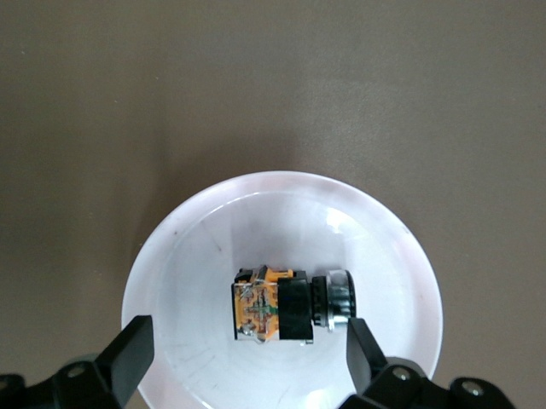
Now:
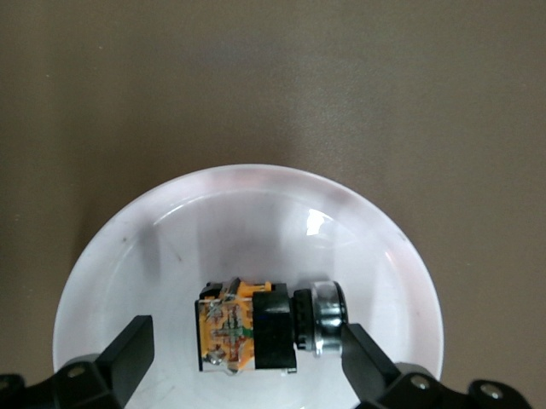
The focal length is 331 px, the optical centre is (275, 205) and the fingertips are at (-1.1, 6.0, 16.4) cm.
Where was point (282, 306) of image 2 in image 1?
[301, 289]
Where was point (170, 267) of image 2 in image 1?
[212, 255]
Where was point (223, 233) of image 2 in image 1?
[255, 227]
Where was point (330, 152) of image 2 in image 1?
[345, 159]
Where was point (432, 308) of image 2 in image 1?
[433, 293]
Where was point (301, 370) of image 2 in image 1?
[317, 341]
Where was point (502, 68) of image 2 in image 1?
[494, 85]
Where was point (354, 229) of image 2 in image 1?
[365, 224]
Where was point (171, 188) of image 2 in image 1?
[212, 192]
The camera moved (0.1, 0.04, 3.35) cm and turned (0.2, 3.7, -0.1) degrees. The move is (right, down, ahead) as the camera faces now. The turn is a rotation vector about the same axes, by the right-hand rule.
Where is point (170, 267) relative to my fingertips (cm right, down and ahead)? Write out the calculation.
Same point in image 1: (212, 255)
Lens distortion: small
With the camera's turn undone = (212, 255) rotated by (-0.2, -3.7, 0.1) degrees = (189, 257)
Parallax in x = 189 − 170 = 19 px
Pixels from centre = 189 − 275 = -86 px
Depth = (focal length × move right − pixels from centre × move ahead) / parallax = (331 × 0.1 − (-86) × 3.35) / 19 = (33.1 − (-288.1)) / 19 = 321.2 / 19 = 16.9 cm
Right of the camera = (x − centre x) × depth / focal length = (170 − 275) × 16.9 / 331 = -5.4 cm
Down from the camera = (y − centre y) × depth / focal length = (267 − 205) × 16.9 / 331 = 3.2 cm
From the fingertips = (right, down, depth) − fingertips = (-5.4, 3.2, 16.9) − (-1.1, 6.0, 16.4) = (-4.3, -2.8, 0.5) cm
If I closed now, would that point be between the fingertips? no
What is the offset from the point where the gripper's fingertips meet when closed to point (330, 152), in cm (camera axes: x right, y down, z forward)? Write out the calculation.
Same point in image 1: (345, 159)
Lens distortion: small
With the camera's turn undone = (345, 159) rotated by (-0.2, -3.7, 0.1) degrees = (323, 161)
Parallax in y = 161 − 152 = 9 px, too small to triangulate
Estimated depth ≈ 16.7 cm
Right of the camera = (x − centre x) × depth / focal length = (330 − 275) × 16.7 / 331 = 2.8 cm
Down from the camera = (y − centre y) × depth / focal length = (152 − 205) × 16.7 / 331 = -2.7 cm
From the fingertips = (right, down, depth) − fingertips = (2.8, -2.7, 16.7) − (-1.1, 6.0, 16.4) = (3.9, -8.7, 0.3) cm
If I closed now, would that point be between the fingertips? no
